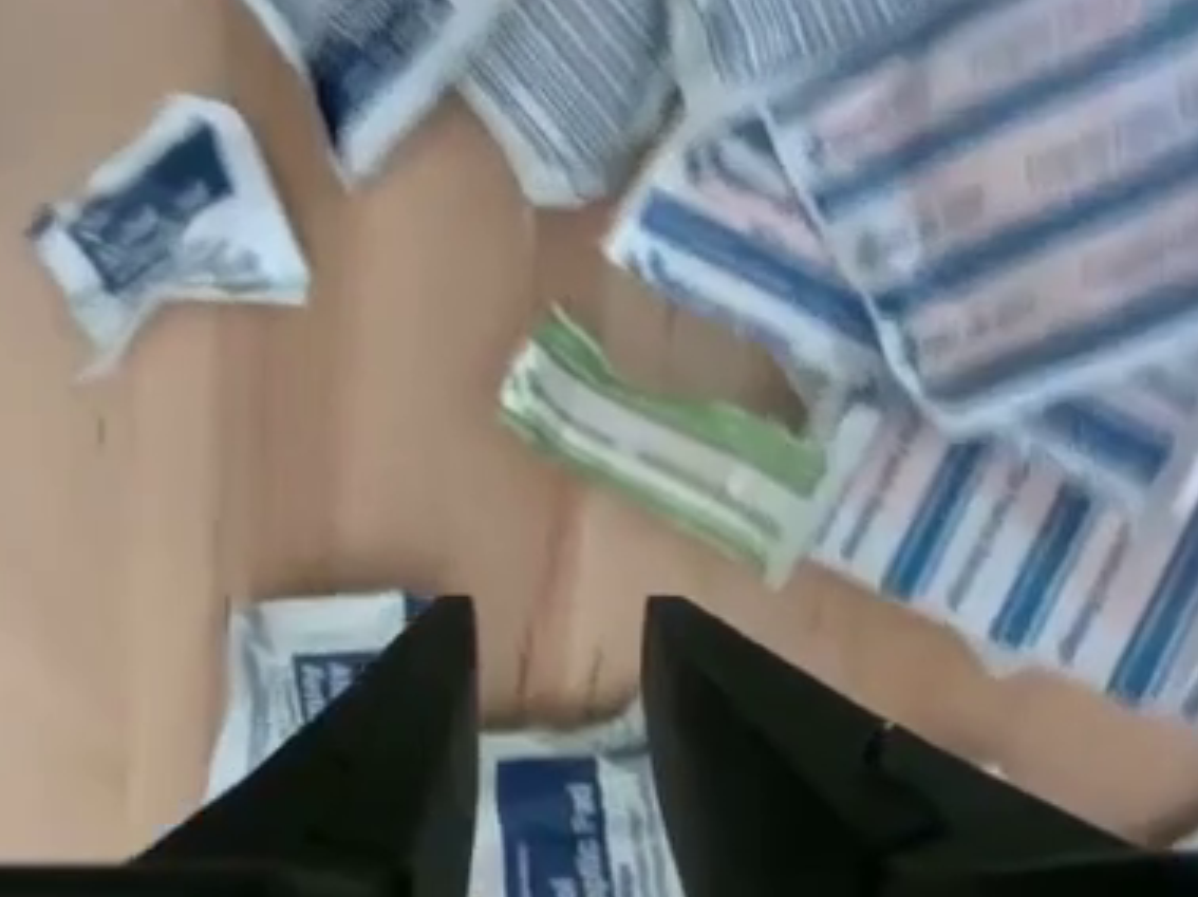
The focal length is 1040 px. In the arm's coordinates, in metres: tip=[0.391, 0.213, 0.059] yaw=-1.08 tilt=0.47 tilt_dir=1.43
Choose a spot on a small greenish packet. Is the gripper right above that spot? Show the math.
Small greenish packet: pixel (730, 477)
Where the gripper would land: (697, 560)
Offset right in the image ~ 0.006 m
Offset up in the image ~ 0.014 m
Image right, in the arm's axes = (cos(yaw), sin(yaw)) = (cos(-1.08), sin(-1.08)) = (0.471, -0.882)
Image up, in the arm's axes = (-sin(yaw), cos(yaw)) = (0.882, 0.471)
Move = offset right * image right + offset up * image up = 0.006 * (0.471, -0.882) + 0.014 * (0.882, 0.471) = (0.015, 0.001) m
Target = tip + move = (0.391, 0.213) + (0.015, 0.001) = (0.406, 0.214) m
Length of the move = sqrt(0.015**2 + 0.001**2) = 0.015 m
Lined up (within 0.02 m)? 0.015 < 0.02, so yes
